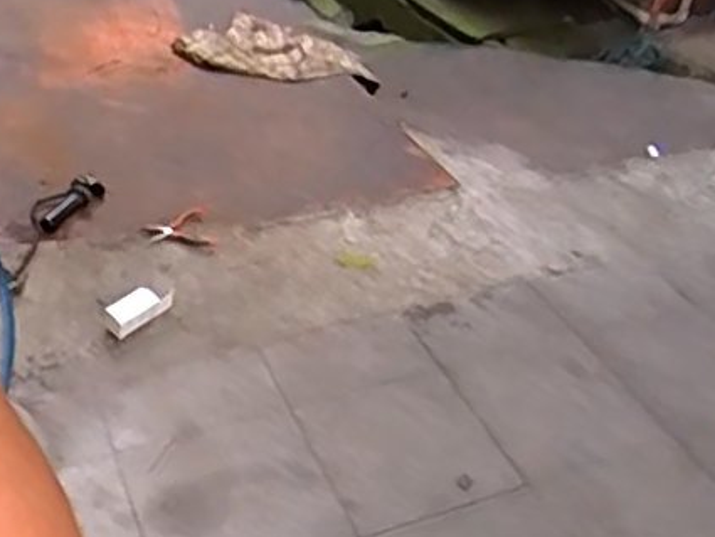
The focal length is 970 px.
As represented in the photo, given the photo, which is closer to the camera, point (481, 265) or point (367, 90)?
point (481, 265)

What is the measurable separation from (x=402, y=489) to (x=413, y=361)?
0.29 m

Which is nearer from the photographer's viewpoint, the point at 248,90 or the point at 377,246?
the point at 377,246

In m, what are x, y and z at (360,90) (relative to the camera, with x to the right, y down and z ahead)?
(0.009, -0.452, 2.453)

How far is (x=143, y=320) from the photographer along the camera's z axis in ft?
5.75

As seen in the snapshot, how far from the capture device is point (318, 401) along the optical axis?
161.9cm

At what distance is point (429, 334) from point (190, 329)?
43.8 cm

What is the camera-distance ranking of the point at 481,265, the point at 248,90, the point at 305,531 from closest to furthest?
the point at 305,531 < the point at 481,265 < the point at 248,90

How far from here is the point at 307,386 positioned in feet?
5.39

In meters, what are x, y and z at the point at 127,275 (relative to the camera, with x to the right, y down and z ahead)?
(-0.423, 0.012, 1.783)

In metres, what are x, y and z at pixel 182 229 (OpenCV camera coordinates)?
(-0.344, -0.076, 1.906)

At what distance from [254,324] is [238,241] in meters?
0.20

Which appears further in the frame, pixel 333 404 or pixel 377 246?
pixel 377 246

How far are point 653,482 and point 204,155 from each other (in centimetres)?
112.7

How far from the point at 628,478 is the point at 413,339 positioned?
1.486 ft

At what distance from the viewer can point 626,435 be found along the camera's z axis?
5.355 feet

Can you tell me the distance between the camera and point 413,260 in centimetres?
194.7

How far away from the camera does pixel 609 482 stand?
1.52 m

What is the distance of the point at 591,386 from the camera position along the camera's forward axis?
1.73 m

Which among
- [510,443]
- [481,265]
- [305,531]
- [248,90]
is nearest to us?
[305,531]

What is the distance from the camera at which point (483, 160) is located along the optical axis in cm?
221.9

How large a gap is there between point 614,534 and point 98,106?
1364 mm

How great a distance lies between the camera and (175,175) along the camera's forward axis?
200.7cm
